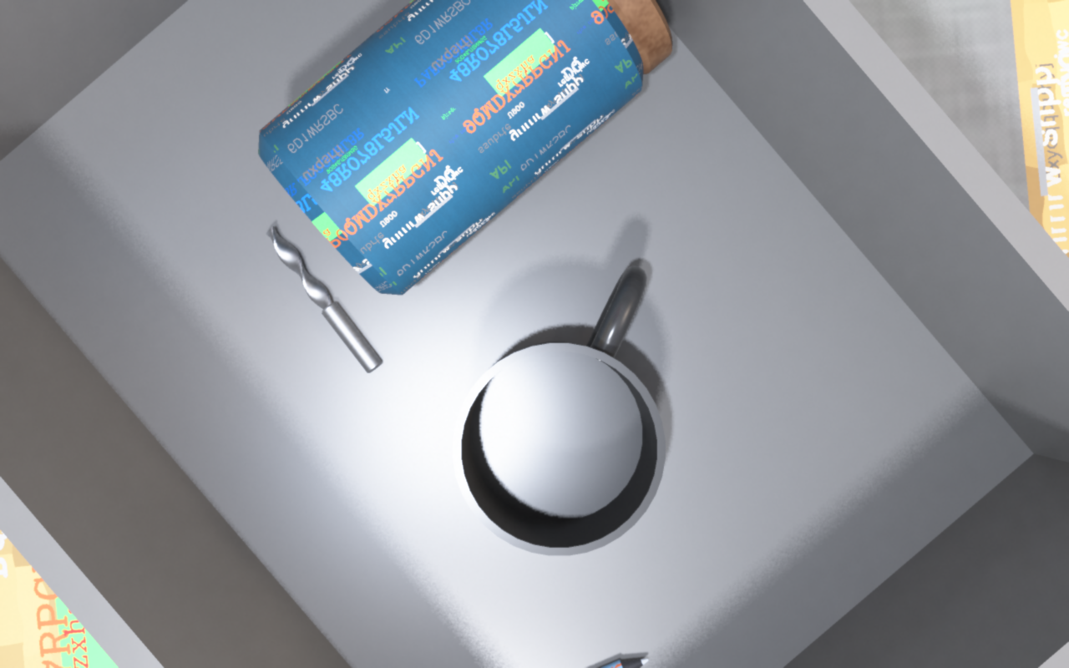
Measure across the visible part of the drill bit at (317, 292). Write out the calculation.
Physical size ≈ 7.3 cm
Opposite edges: (269, 230), (375, 368)
Apparent size = √((375 - 269)² + (368 - 230)²) = 174 px
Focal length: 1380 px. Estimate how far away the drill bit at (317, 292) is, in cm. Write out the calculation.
Distance = focal length × physical size / apparent size = 1380 × 7.3 / 174 = 57.9 cm
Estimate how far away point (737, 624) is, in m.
0.587
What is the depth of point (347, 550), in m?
0.587
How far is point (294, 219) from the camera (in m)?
0.587
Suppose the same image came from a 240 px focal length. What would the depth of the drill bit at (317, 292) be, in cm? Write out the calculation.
Distance = focal length × physical size / apparent size = 240 × 7.3 / 174 = 10.1 cm
